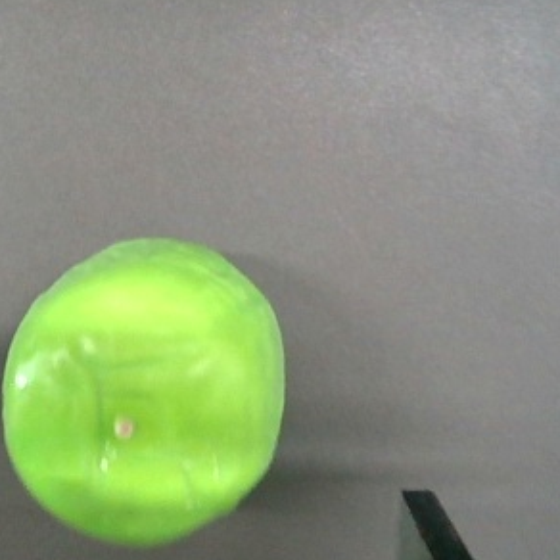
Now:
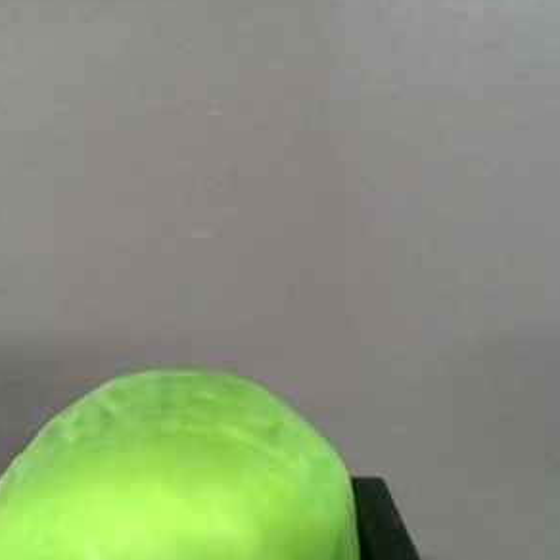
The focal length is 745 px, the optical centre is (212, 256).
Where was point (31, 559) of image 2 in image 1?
moved
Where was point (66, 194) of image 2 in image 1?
out of view
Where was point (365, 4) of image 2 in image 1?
[23, 65]
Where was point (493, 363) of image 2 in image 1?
out of view
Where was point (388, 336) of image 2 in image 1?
out of view
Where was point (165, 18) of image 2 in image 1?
out of view
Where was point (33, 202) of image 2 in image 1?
out of view
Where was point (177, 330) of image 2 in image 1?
out of view
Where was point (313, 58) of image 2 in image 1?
out of view
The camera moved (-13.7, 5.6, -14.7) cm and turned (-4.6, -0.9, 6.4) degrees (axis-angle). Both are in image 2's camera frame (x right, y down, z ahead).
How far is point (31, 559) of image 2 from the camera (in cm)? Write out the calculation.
In image 1: it moved, so can't triangulate
Depth ≈ 10.6 cm
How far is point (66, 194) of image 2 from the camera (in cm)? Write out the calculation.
In image 1: out of view, so can't triangulate
Depth ≈ 39.1 cm
